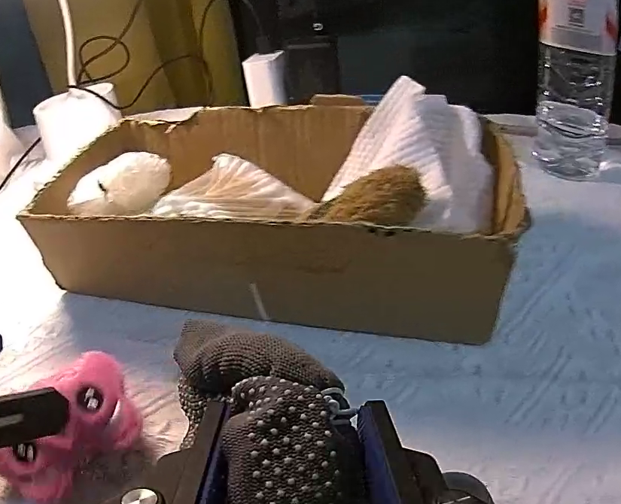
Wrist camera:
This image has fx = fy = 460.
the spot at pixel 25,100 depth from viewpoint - 60.4 cm
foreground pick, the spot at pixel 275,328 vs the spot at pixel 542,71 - the spot at pixel 275,328
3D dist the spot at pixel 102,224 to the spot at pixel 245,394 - 13.8 cm
